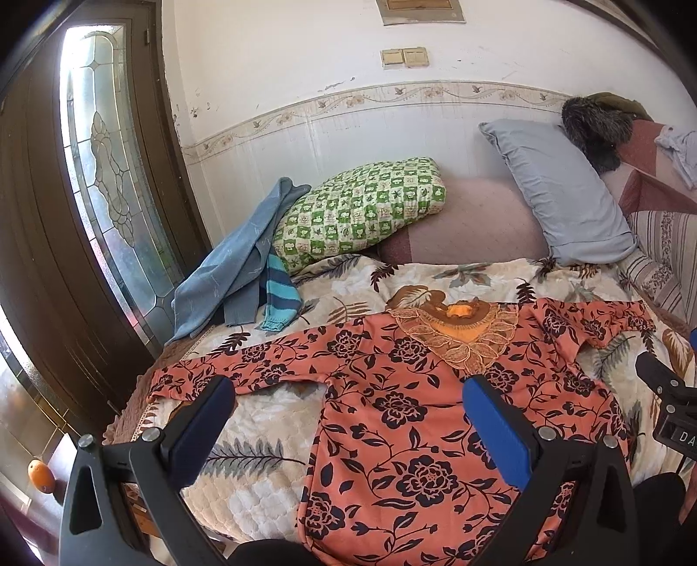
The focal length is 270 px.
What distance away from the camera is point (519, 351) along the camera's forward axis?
1.356 feet

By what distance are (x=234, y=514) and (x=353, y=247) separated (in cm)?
66.3

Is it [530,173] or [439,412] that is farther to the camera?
[530,173]

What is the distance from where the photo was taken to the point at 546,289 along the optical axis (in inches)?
21.33

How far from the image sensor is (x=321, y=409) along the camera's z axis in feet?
1.272

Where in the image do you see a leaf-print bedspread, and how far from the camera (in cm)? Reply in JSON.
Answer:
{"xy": [269, 417], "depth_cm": 38.3}

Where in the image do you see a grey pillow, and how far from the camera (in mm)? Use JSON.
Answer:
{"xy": [557, 191], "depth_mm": 537}

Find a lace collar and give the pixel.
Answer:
(456, 335)

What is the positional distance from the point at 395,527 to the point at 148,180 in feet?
4.250

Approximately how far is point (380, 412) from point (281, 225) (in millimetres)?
576

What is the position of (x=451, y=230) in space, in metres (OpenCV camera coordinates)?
(0.299, -0.200, 0.717)

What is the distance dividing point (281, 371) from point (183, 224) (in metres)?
0.970

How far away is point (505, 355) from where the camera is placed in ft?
1.365

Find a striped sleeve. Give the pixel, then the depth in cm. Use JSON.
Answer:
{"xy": [279, 300], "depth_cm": 66.6}

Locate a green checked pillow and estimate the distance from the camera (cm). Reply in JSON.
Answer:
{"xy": [361, 208], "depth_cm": 69.1}

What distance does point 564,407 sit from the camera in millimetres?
279

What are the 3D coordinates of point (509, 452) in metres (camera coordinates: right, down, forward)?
(0.053, 0.050, 0.065)

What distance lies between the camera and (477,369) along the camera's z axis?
0.404 metres

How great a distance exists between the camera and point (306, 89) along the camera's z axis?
80.4 cm

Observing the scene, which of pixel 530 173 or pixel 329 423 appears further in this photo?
pixel 530 173

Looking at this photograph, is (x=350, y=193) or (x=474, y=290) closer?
(x=474, y=290)

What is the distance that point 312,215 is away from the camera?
0.722 m
